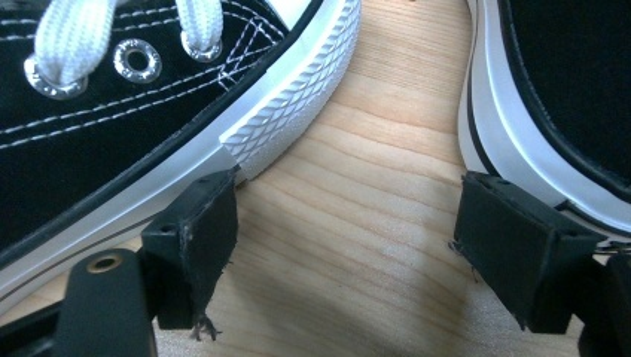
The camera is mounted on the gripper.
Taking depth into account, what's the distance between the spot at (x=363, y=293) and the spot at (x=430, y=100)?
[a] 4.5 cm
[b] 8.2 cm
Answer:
[b] 8.2 cm
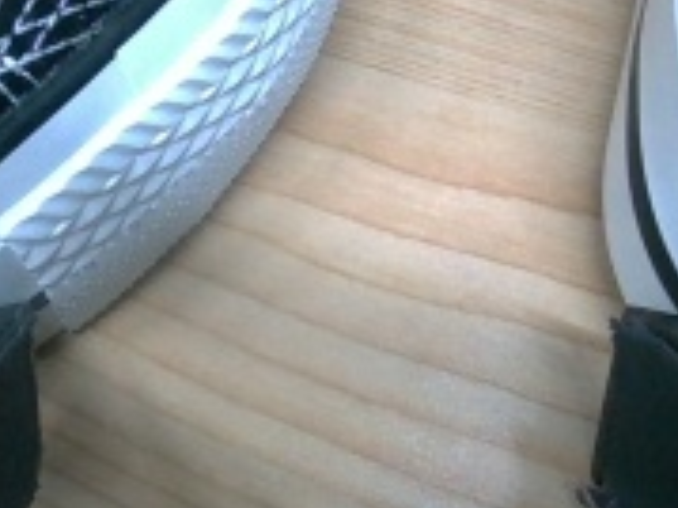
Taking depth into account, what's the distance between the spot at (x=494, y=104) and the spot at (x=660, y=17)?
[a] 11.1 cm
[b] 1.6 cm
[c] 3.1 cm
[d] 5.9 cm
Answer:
[c] 3.1 cm
